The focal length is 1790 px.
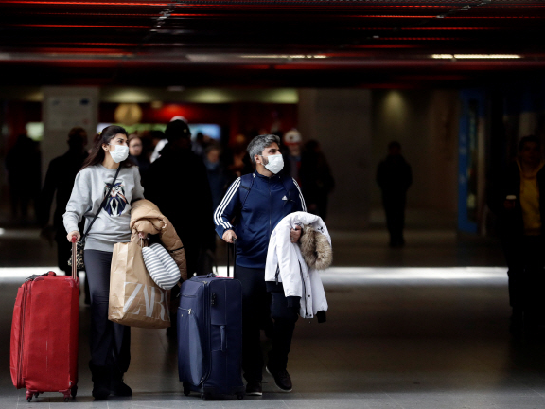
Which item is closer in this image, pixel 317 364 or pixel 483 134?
pixel 317 364

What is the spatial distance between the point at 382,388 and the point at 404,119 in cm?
4785

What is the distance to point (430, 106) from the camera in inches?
2295

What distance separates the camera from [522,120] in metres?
32.2

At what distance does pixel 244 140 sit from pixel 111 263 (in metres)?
27.1

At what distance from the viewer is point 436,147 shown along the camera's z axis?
57832mm

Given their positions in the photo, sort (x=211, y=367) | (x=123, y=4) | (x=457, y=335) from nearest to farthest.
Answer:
1. (x=211, y=367)
2. (x=123, y=4)
3. (x=457, y=335)

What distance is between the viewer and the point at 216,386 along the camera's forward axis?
11.6 meters

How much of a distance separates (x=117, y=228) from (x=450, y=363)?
3500 millimetres

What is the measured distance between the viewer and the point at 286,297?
1175cm

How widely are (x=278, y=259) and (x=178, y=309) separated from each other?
0.89 meters

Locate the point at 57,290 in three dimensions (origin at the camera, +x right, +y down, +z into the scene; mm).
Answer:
(-1357, 540, 11308)

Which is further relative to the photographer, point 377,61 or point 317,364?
point 377,61

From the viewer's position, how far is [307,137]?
4207cm

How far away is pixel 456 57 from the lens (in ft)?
83.3

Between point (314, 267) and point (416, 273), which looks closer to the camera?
point (314, 267)

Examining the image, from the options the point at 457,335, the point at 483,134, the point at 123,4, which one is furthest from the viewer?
the point at 483,134

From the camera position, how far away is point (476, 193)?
118 feet

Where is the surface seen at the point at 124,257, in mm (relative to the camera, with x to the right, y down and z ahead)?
(-949, 343, 11497)

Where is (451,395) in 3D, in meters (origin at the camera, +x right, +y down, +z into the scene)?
(1.21, 1.29, 12.11)

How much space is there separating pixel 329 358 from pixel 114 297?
345 cm

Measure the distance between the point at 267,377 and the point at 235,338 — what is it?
1.67 metres

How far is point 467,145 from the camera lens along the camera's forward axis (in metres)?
37.0
